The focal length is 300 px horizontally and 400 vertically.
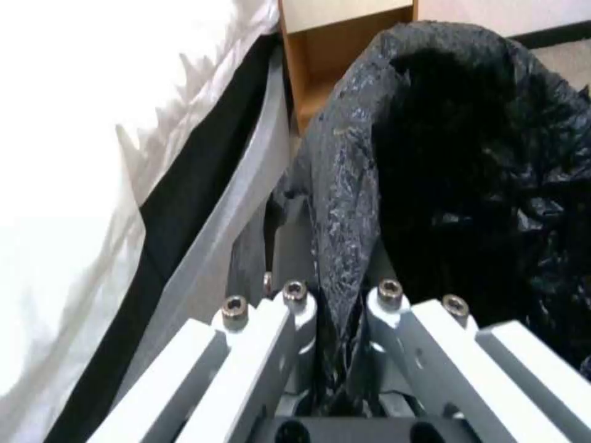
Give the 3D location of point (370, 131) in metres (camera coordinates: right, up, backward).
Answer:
(0.029, 0.026, -0.115)

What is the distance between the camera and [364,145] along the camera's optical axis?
0.366ft

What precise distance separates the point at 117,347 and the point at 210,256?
0.635 ft

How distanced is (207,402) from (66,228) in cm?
26.7

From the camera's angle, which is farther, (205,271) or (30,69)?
(205,271)

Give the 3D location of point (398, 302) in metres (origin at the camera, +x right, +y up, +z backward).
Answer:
(0.031, -0.018, -0.088)

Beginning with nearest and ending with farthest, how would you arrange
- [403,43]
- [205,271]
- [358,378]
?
[358,378], [403,43], [205,271]

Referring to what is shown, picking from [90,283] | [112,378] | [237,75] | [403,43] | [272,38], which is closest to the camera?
[403,43]

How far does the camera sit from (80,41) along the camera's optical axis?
29.4 cm

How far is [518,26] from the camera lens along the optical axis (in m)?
1.08

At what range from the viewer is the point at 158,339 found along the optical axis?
45.7cm

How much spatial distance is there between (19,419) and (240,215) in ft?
1.42

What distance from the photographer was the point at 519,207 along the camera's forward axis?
7.03 inches

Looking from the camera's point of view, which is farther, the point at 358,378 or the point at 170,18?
the point at 170,18

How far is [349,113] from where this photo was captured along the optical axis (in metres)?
0.12

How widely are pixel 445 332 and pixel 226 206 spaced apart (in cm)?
58.5

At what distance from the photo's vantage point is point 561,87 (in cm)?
15.6

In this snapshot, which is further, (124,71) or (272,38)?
(272,38)

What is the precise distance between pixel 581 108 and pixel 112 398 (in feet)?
1.68

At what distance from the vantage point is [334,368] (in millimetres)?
87

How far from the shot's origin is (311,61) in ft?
4.06

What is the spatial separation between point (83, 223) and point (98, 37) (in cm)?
15.5

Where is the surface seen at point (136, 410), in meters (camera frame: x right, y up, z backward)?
(-0.033, -0.030, -0.063)
